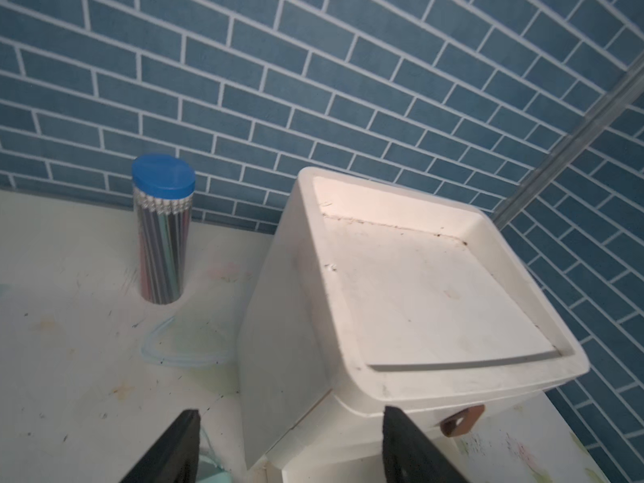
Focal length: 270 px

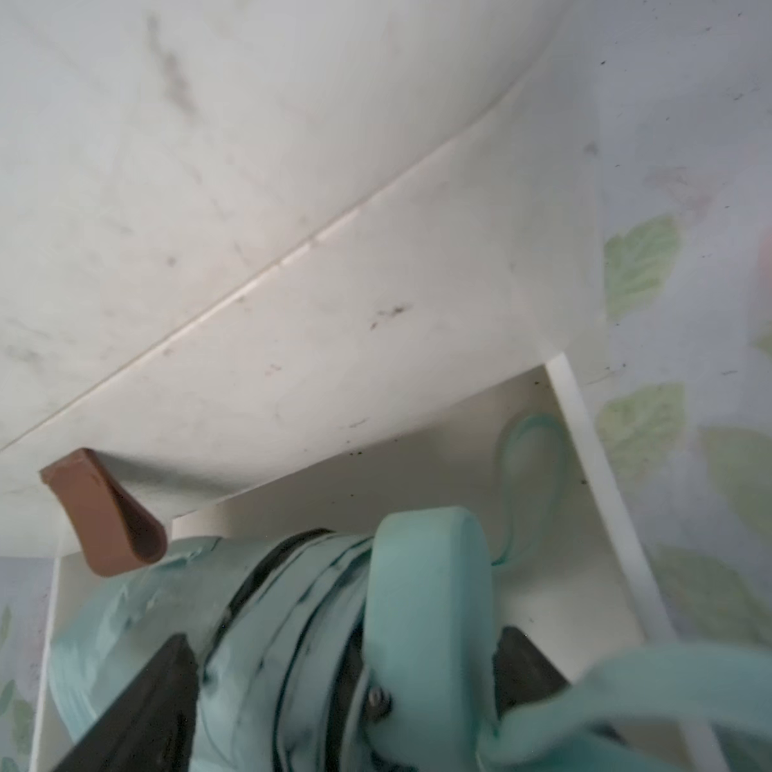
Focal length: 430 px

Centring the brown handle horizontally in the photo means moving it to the right.
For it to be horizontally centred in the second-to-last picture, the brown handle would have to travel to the left.
